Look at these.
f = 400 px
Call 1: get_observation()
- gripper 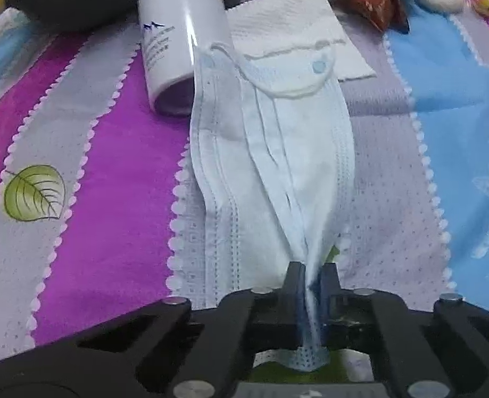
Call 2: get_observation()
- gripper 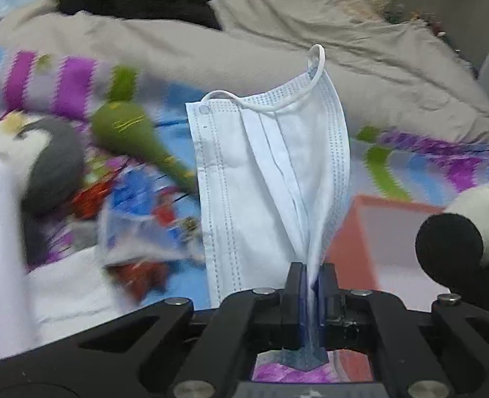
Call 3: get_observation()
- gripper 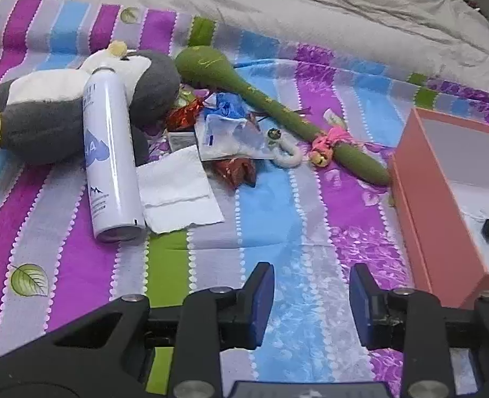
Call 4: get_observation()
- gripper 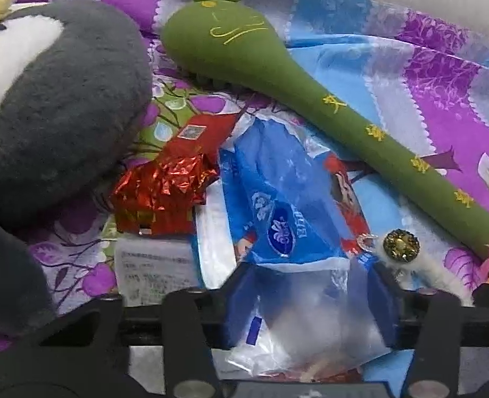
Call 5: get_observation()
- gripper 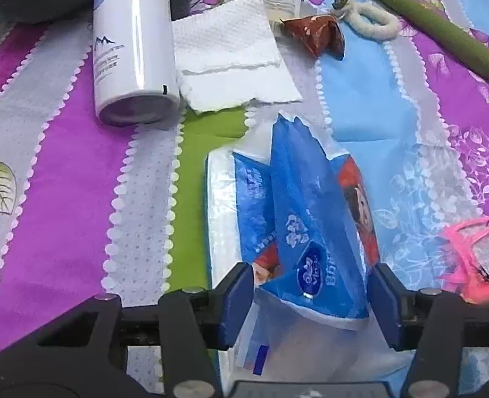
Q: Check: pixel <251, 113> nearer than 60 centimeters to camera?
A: Yep
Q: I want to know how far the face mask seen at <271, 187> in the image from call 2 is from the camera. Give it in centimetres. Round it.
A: About 17 centimeters
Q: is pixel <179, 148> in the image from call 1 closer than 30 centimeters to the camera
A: Yep
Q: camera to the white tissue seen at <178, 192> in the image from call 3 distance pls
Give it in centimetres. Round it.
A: About 50 centimeters
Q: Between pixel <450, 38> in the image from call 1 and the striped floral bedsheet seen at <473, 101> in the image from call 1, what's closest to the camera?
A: The striped floral bedsheet seen at <473, 101> in the image from call 1
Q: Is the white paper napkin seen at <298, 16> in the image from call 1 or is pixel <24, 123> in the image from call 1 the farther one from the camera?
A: The white paper napkin seen at <298, 16> in the image from call 1
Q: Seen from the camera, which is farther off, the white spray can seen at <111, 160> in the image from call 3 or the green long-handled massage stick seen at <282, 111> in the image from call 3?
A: The green long-handled massage stick
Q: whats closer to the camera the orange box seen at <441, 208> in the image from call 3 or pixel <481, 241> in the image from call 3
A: The orange box seen at <441, 208> in the image from call 3
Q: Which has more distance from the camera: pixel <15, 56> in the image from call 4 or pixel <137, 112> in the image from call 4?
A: Pixel <137, 112> in the image from call 4
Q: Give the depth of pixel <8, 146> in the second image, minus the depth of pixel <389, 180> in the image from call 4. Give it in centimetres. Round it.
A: 16 centimeters
